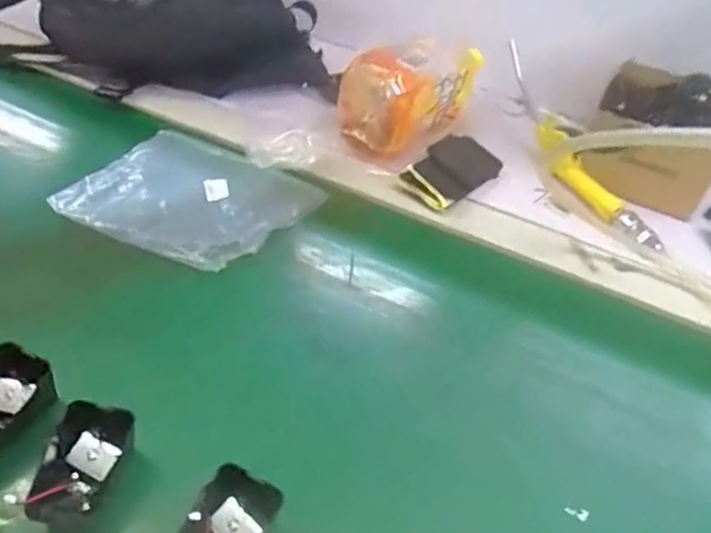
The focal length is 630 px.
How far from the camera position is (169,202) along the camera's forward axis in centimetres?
58.5

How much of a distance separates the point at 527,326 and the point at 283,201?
24.5 centimetres

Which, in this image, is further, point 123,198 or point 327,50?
point 327,50

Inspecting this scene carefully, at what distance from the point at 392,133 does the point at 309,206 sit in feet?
0.37

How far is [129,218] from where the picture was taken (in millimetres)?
566

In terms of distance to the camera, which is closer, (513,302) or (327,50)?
(513,302)

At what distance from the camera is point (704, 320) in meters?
0.52

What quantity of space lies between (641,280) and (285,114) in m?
0.40

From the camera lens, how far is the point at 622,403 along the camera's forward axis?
1.550 feet

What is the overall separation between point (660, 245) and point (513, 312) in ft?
0.56

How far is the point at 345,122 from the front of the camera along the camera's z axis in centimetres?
66.7

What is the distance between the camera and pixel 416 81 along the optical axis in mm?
607

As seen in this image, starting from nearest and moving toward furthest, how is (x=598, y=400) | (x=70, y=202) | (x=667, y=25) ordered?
(x=598, y=400) < (x=70, y=202) < (x=667, y=25)

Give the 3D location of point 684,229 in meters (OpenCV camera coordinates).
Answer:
(0.315, -0.035, 0.607)

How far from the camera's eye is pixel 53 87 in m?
0.75

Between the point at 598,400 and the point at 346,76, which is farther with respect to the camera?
the point at 346,76

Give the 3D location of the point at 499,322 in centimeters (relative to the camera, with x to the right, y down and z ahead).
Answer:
(11.6, 4.5, 51.3)

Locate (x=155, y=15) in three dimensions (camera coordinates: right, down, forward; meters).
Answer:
(-0.268, -0.337, 0.850)

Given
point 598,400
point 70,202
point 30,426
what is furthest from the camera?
point 70,202

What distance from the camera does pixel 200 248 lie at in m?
0.53

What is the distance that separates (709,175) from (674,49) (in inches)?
24.95

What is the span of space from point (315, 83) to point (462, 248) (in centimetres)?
32.6

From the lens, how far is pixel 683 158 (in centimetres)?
60.2
